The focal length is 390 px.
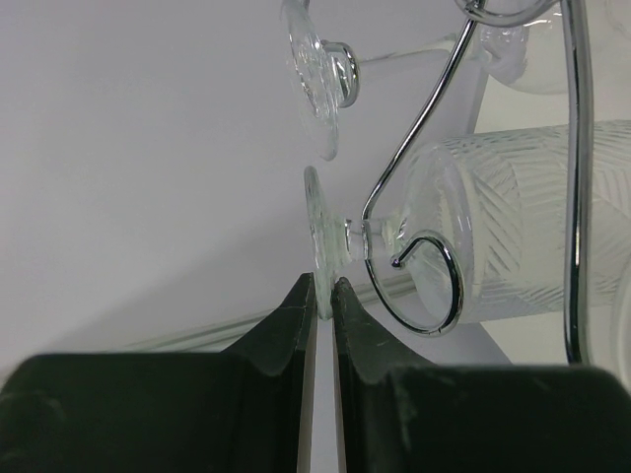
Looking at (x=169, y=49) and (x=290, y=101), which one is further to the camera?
(x=290, y=101)

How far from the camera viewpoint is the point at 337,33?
45.8cm

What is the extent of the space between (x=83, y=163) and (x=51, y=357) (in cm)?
51.3

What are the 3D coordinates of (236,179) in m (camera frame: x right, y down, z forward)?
(-0.118, -0.080, 0.541)

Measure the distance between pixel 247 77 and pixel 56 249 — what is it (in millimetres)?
351

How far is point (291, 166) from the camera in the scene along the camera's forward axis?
55.4cm

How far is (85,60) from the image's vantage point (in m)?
0.400

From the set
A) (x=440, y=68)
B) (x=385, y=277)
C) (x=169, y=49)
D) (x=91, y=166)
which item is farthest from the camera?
(x=385, y=277)

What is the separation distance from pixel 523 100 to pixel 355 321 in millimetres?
492

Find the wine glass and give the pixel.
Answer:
(513,232)

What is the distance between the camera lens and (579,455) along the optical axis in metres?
0.029

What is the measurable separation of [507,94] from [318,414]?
0.537m

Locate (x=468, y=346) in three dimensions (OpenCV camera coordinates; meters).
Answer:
(0.269, 0.198, 0.696)

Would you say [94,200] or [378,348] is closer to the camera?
[378,348]

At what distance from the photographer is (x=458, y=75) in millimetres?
547

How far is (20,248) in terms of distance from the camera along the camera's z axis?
506mm

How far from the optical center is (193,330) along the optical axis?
0.705 metres

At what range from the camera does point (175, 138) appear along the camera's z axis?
0.479m
